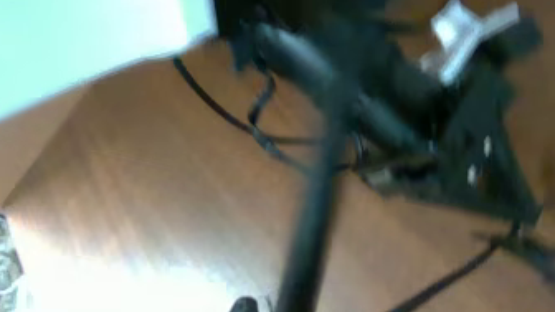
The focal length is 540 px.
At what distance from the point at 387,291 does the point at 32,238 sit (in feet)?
1.704

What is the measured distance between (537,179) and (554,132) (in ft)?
0.121

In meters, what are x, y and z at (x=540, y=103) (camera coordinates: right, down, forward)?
(0.200, -0.040, 0.404)

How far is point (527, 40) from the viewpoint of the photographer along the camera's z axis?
1.105 feet

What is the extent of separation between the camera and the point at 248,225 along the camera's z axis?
523mm

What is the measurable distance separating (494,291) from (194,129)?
1.215 feet

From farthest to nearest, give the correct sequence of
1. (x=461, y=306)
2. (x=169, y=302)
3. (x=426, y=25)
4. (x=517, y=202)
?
(x=169, y=302) > (x=426, y=25) > (x=461, y=306) > (x=517, y=202)

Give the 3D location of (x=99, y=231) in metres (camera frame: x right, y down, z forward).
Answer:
(-0.215, 0.091, 0.653)

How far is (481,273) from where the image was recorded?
0.385 metres

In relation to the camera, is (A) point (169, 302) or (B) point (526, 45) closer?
(B) point (526, 45)

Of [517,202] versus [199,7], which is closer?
[199,7]

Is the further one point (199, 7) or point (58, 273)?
point (58, 273)

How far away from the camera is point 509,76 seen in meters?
0.427

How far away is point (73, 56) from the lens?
0.201 meters

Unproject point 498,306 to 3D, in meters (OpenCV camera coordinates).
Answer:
(0.151, 0.102, 0.371)

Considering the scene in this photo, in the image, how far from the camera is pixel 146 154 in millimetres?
656

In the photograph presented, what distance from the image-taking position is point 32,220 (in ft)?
2.453

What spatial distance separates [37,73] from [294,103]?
0.369m

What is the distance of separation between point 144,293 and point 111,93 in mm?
312

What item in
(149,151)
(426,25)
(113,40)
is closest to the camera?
(113,40)

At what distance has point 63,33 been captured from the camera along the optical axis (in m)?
0.195

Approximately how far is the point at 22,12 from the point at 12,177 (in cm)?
69.8

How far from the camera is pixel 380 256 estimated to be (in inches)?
17.08
